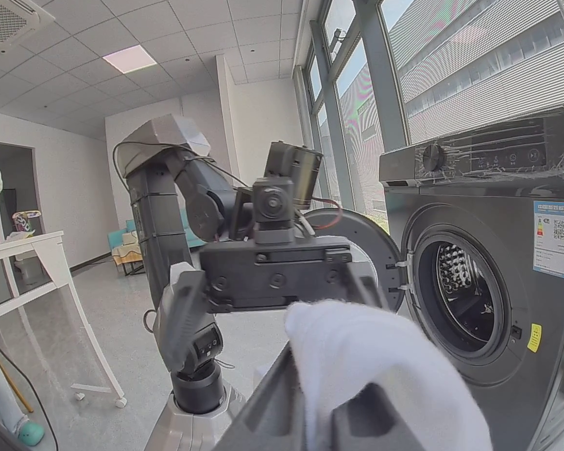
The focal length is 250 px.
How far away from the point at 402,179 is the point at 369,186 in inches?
81.81

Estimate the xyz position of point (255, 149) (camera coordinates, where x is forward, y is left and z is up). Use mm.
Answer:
(4774, 538, 1466)

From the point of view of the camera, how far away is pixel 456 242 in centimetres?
47.1

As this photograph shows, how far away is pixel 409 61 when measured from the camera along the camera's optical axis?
124.3 centimetres

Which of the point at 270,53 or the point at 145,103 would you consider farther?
the point at 145,103

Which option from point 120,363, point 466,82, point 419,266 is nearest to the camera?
point 419,266

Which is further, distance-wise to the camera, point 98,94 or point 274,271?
point 98,94

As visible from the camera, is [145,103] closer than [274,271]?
No

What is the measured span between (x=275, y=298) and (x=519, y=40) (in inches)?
44.23

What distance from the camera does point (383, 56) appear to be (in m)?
1.44

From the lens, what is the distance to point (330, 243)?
183 millimetres

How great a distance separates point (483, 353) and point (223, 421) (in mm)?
540

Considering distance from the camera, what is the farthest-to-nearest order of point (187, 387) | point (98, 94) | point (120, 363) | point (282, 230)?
point (98, 94)
point (120, 363)
point (187, 387)
point (282, 230)

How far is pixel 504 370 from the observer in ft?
1.17

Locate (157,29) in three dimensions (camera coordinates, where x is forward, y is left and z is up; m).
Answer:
(2.517, 1.666, 2.408)

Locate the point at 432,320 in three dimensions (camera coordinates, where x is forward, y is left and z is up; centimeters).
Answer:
(64.0, -43.2, -28.9)

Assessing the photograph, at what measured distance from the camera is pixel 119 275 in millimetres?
3740

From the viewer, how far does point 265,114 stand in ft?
15.40

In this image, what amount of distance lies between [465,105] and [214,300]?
4.242 ft

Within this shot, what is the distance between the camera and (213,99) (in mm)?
4695

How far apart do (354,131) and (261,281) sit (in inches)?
112.08

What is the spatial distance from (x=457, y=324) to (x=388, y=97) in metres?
1.51

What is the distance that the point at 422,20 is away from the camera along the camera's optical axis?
0.99 m
